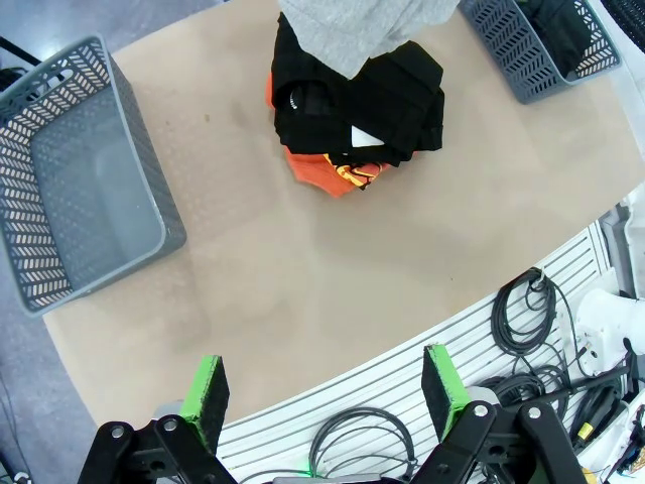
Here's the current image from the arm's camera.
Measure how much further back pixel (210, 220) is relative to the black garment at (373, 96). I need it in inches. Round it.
3 inches.

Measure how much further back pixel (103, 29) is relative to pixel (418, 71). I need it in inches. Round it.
34 inches.

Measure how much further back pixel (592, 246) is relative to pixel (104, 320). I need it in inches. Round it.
10 inches.

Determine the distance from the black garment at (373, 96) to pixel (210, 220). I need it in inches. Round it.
10 inches.

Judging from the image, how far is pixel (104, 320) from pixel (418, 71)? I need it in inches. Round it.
22 inches.

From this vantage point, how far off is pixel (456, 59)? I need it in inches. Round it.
20 inches.

